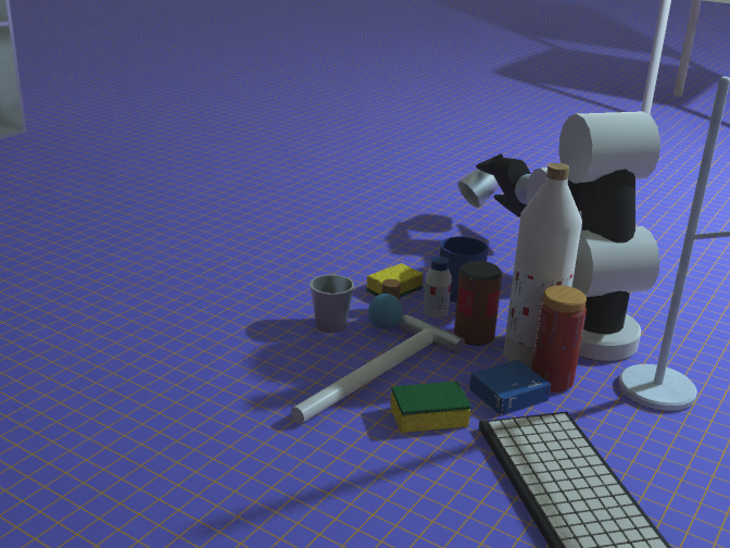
Estimate the distance between the camera and the can at (477, 302). (in meters)

about 1.34 meters

Which has the lower depth value, the ball at (385, 311) or the surface at (712, 151)?

the surface at (712, 151)

depth of the sponge at (400, 274)
(in meters)

about 1.53 meters

Which one is farther, camera-wise: the surface at (573, 427) or the surface at (287, 339)?

the surface at (287, 339)

Measured from the camera, is the surface at (472, 243) farther than the surface at (206, 499)? Reply YES or NO.

YES

